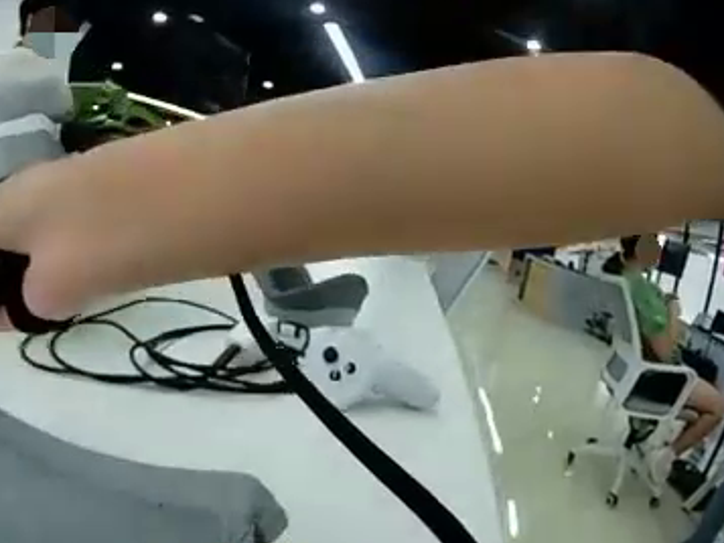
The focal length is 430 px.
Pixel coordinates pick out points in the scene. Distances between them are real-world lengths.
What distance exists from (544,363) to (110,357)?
3672mm

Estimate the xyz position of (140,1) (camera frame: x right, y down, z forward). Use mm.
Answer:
(-1800, -2683, 3080)

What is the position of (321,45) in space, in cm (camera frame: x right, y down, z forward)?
(-30.1, -255.5, 436.1)

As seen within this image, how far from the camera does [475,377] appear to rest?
112.82 inches

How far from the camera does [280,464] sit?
273 millimetres

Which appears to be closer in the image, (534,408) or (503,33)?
(534,408)

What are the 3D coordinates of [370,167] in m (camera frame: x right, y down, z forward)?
(0.003, -0.028, 0.113)

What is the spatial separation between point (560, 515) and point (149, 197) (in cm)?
200.2

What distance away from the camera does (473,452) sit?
13.62 inches

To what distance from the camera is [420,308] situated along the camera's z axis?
835mm

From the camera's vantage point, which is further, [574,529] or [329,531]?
[574,529]

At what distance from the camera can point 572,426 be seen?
2.386 meters

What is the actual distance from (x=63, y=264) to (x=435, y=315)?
0.737 metres

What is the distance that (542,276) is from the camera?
5120 millimetres

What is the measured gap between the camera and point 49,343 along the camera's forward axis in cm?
35.3

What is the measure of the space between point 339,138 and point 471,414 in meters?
0.377

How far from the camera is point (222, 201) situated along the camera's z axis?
115 millimetres

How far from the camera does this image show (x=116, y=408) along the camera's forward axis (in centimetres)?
28.5

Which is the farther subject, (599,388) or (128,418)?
(599,388)

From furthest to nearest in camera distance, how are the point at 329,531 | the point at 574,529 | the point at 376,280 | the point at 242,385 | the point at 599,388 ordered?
the point at 599,388, the point at 574,529, the point at 376,280, the point at 242,385, the point at 329,531

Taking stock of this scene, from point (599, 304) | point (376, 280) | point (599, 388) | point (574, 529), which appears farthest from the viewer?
point (599, 304)

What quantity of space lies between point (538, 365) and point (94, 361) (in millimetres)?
3580

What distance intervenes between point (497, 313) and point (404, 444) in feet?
15.533
